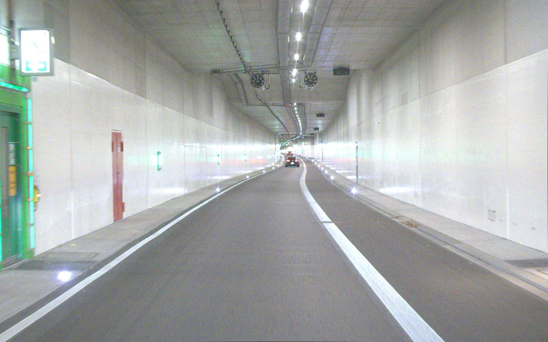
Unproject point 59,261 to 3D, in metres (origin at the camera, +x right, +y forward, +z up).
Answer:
(-3.01, 13.84, -1.33)

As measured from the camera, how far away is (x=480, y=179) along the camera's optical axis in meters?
19.9

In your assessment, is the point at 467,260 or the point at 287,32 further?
the point at 287,32

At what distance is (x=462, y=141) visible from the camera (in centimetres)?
2189

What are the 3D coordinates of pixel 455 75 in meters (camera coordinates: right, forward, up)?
(4.21, 22.51, 2.10)

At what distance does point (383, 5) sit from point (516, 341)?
50.2 feet

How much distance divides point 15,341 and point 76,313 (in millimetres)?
1503

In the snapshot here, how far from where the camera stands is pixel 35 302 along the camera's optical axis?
1007 centimetres

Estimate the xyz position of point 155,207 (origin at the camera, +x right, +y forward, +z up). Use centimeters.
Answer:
(-315, 2644, -107)

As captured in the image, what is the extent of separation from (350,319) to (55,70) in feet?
18.8

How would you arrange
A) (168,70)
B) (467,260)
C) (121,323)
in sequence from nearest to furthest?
(121,323) → (467,260) → (168,70)

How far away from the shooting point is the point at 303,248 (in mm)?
16320

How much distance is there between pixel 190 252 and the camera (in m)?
15.5

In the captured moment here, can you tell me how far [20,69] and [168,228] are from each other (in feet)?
25.1

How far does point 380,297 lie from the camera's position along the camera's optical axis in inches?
425

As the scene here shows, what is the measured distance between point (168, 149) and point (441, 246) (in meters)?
14.1

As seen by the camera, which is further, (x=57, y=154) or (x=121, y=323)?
(x=57, y=154)

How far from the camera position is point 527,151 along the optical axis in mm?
16087

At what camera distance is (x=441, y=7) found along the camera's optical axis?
904 inches

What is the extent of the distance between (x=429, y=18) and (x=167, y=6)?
6.92 metres

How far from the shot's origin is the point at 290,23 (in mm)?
24330

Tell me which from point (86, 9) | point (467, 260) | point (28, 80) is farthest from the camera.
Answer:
point (86, 9)

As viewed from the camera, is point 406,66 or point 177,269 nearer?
point 177,269
